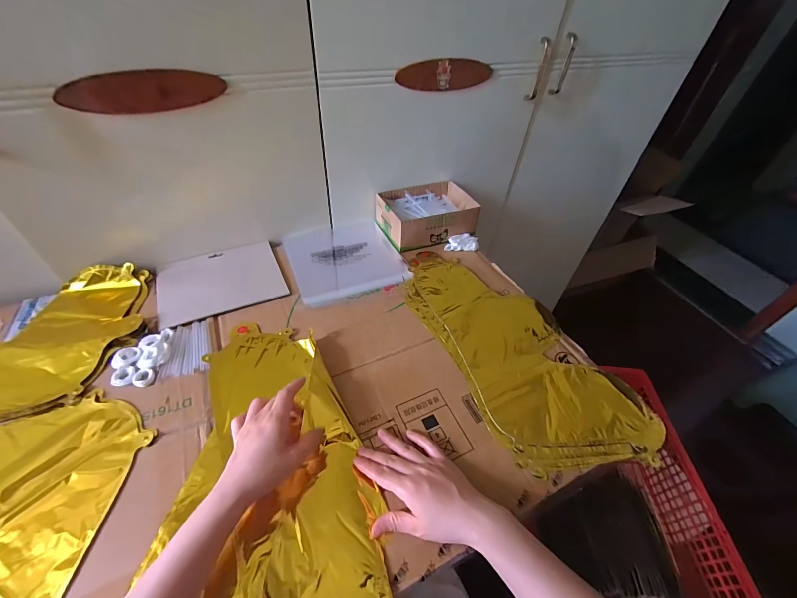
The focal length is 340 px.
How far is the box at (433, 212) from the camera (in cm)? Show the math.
Endpoints: (377, 224), (479, 204)
True size ≈ 22.3 cm
Apparent size = √((479 - 377)² + (224 - 204)²) = 104 px
Distance = focal length × true size / apparent size = 340 × 22.3 / 104 = 72.9 cm
